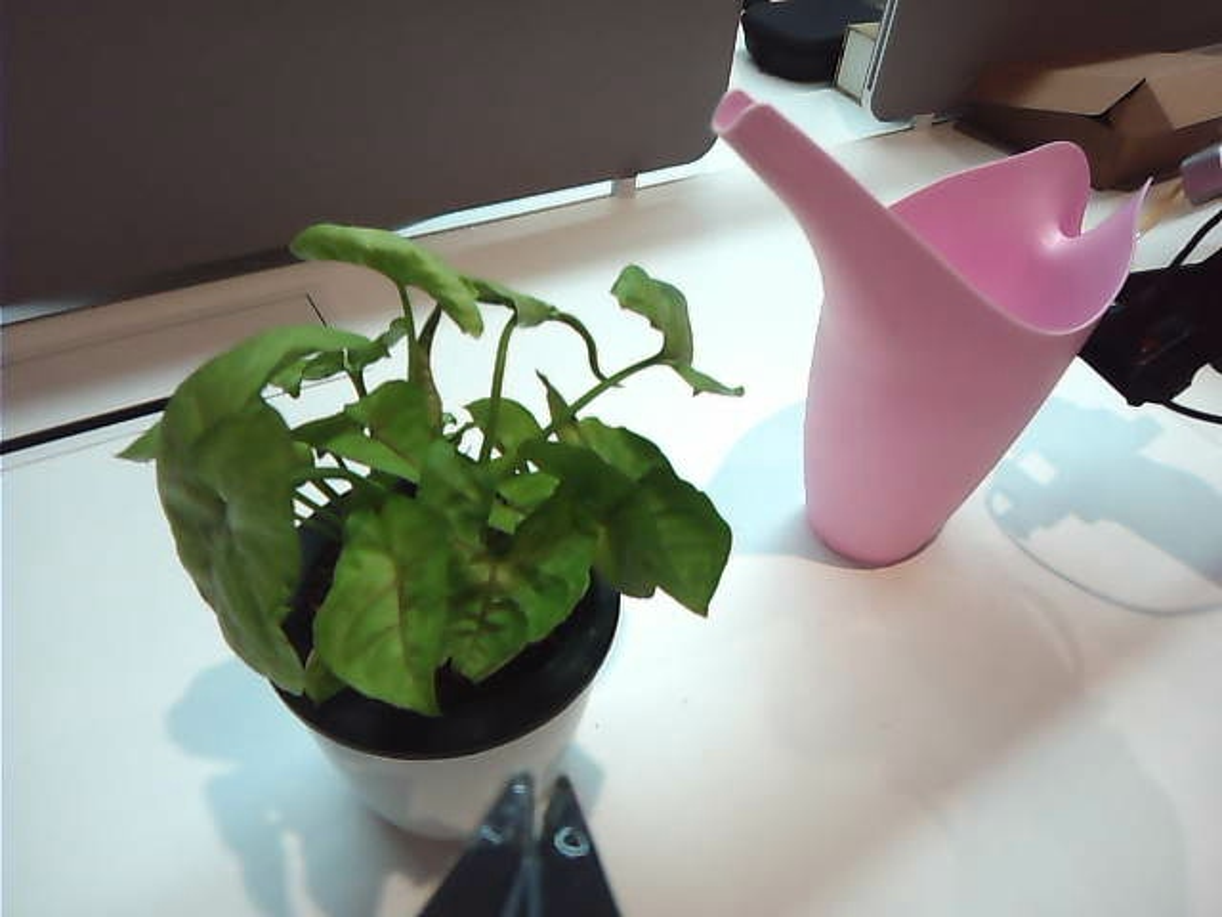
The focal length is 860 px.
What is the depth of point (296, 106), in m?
0.61
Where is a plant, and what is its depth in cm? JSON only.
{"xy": [468, 558], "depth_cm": 24.7}
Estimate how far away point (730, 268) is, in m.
0.76
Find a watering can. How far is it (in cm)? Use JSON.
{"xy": [969, 287], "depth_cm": 34.8}
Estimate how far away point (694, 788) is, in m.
0.41
